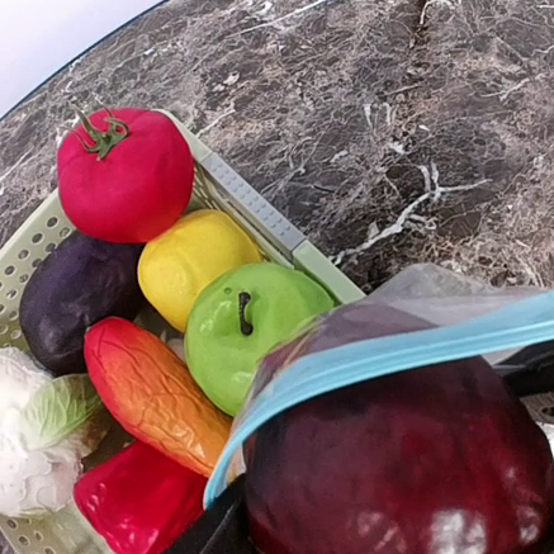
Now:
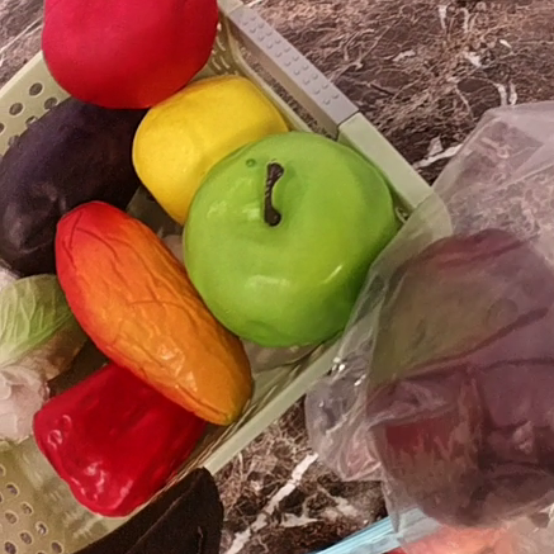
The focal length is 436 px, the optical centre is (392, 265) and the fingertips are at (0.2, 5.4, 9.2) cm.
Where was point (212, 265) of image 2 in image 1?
[207, 365]
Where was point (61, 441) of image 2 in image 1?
[98, 504]
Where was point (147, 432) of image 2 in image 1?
[168, 493]
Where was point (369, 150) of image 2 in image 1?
[314, 268]
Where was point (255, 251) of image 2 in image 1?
[236, 355]
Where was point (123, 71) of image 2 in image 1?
[126, 218]
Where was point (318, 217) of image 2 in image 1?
[277, 327]
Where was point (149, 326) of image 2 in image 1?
[165, 412]
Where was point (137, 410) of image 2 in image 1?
[159, 476]
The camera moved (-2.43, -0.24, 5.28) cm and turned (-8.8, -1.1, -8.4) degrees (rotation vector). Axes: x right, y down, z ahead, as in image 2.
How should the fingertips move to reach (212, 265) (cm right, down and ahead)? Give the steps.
Same point in image 1: (207, 365)
Lens distortion: too large to triangulate
Depth by eye ~ 12.9 cm
Right of the camera ~ -5.7 cm
Down from the camera ~ 0.0 cm
Offset = (right, down, depth) - fingertips = (-5.7, 0.0, 12.9) - (0.2, 5.4, 9.2) = (-5.9, -5.4, 3.7) cm
Would the fingertips close on that exact spot? no
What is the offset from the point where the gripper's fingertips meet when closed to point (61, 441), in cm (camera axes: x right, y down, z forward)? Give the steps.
Same point in image 1: (98, 504)
Lens distortion: too large to triangulate
Depth by eye ~ 13.7 cm
Right of the camera ~ -14.1 cm
Down from the camera ~ 7.5 cm
Offset = (right, down, depth) - fingertips = (-14.1, 7.5, 13.7) - (0.2, 5.4, 9.2) = (-14.3, 2.1, 4.5) cm
Would the fingertips close on that exact spot? no
